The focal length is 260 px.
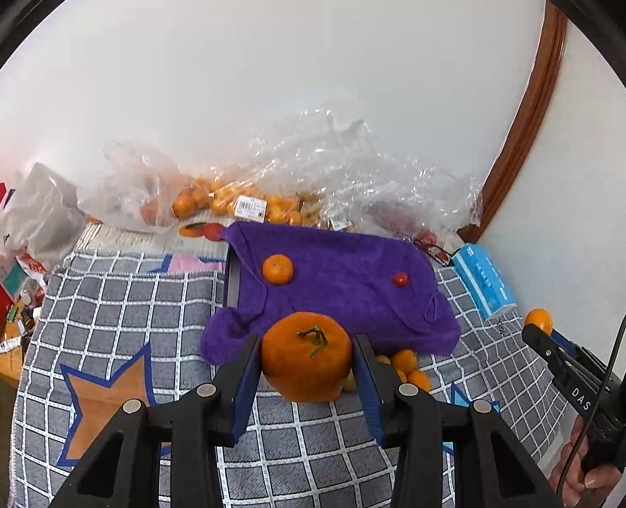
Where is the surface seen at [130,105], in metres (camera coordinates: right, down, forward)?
(-0.331, -0.287, 0.323)

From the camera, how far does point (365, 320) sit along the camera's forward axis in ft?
1.112

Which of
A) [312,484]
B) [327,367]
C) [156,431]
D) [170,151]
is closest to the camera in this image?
[156,431]

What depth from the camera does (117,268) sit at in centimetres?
28.6

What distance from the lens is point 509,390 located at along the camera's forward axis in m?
0.291

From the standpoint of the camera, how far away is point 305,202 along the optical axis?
476 millimetres

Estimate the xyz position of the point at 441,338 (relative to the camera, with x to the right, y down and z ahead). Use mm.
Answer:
(177, 112, 307)

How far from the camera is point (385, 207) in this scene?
435 millimetres

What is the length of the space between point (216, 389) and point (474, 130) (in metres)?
0.710

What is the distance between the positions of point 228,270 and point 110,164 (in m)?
0.223

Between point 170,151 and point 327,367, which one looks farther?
point 170,151

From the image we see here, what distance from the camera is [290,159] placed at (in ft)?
1.391

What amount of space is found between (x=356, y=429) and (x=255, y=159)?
415 millimetres

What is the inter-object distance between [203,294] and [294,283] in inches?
4.93

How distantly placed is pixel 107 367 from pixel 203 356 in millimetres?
118

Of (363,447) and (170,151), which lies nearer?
(363,447)

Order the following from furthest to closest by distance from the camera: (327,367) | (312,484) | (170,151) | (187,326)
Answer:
(170,151) → (187,326) → (312,484) → (327,367)

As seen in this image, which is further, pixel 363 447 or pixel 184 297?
pixel 184 297

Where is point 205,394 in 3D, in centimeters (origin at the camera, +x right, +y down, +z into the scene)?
(-3.4, 4.4, 6.8)

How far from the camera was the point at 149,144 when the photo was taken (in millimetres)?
389

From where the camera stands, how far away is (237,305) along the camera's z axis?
0.989 feet

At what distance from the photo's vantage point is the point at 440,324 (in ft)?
1.141

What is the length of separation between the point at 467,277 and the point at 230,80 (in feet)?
1.909
